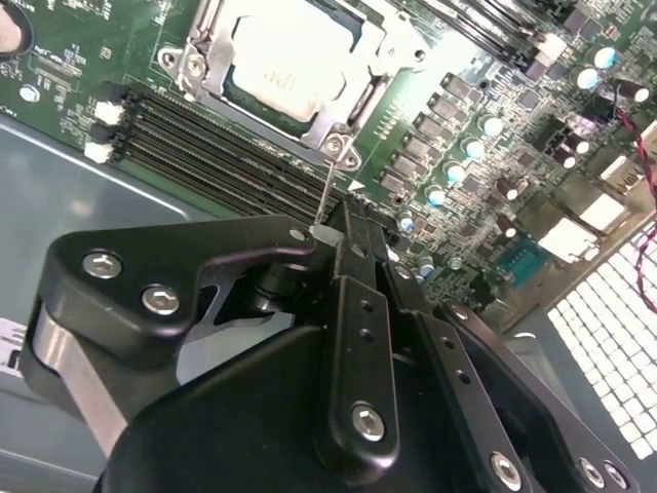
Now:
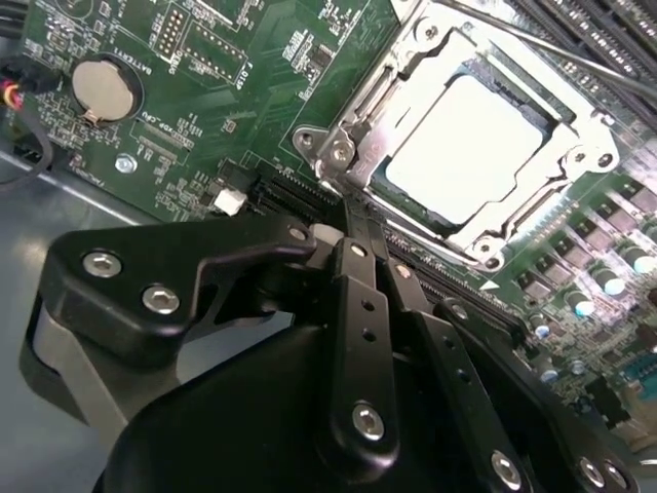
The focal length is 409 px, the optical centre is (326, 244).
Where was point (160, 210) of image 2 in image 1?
[66, 134]
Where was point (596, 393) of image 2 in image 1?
[476, 287]
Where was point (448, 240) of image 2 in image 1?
[302, 140]
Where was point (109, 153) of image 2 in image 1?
[15, 85]
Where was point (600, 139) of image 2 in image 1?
[409, 37]
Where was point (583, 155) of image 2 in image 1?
[394, 50]
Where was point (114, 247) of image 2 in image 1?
on the gripper
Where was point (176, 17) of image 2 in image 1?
out of view
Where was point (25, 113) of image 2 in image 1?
out of view
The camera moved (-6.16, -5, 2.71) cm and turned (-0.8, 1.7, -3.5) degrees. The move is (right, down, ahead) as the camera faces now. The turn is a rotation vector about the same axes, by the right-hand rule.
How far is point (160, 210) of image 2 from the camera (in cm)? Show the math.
Same point in image 1: (66, 134)
Lens distortion: small
Without the rotation = (66, 134) rotated by (0.8, -1.7, 3.5) degrees = (55, 109)
Parallax in x = 55 - 160 = -105 px
Pixels from centre = 55 - 326 = -271 px
Depth = (focal length * move right - pixels from centre * move ahead) / parallax = (409 * (-6.16) - (-271) * 2.71) / (-105) = (-2519.44 - (-734.41)) / (-105) = -1785.03 / (-105) = 17.0 cm
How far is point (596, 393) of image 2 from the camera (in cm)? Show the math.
Same point in image 1: (476, 287)
Lens distortion: small
Without the rotation = (476, 287) rotated by (0.8, -1.7, 3.5) degrees = (459, 289)
Parallax in x = 459 - 596 = -137 px
Pixels from centre = 459 - 326 = 133 px
Depth = (focal length * move right - pixels from centre * move ahead) / parallax = (409 * (-6.16) - 133 * 2.71) / (-137) = (-2519.44 - 360.43) / (-137) = -2879.87 / (-137) = 21.0 cm
